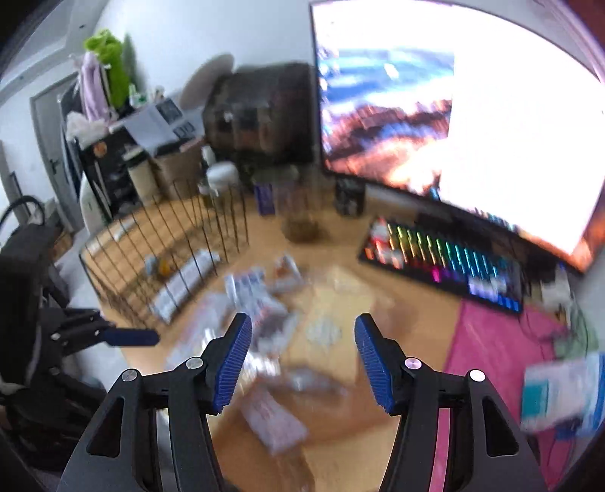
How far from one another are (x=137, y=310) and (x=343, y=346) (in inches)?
13.63

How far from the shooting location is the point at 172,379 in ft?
0.204

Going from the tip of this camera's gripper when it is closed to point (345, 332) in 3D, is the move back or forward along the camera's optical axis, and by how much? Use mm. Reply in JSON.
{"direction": "forward", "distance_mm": 110}

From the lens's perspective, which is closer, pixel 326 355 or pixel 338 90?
pixel 326 355

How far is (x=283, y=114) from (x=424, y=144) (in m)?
0.301

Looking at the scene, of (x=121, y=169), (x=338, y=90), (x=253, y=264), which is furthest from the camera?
(x=121, y=169)

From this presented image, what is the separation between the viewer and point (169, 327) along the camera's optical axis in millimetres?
305

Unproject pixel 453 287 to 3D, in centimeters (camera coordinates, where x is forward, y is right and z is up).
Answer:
(30.6, 23.7, -5.2)

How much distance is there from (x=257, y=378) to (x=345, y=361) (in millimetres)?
104

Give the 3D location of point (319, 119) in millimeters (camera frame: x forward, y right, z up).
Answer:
(348, 30, 229)

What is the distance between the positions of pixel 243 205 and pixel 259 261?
0.629ft

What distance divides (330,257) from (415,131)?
249 mm

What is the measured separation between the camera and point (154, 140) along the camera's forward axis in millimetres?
524

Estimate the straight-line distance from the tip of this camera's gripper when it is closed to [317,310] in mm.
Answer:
139

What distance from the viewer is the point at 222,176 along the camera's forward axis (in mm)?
447

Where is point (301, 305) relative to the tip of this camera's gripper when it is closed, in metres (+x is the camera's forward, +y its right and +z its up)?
(0.198, -0.001, -0.036)

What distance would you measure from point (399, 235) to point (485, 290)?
7.11 inches

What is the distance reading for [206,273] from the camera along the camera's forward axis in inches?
15.10

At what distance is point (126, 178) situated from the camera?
87.3 cm

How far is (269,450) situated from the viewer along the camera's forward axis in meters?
0.180

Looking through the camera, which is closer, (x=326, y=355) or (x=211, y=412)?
(x=211, y=412)

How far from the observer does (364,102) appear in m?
0.286

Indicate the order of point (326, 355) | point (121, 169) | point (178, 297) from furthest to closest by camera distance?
point (121, 169) > point (178, 297) > point (326, 355)

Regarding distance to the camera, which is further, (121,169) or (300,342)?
(121,169)

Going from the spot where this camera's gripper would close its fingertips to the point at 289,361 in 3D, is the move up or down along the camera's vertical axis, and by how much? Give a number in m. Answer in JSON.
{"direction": "down", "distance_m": 0.075}

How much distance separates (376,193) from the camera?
21.45 inches

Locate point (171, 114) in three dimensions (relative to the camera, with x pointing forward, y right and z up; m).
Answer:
(0.553, -0.411, 0.442)
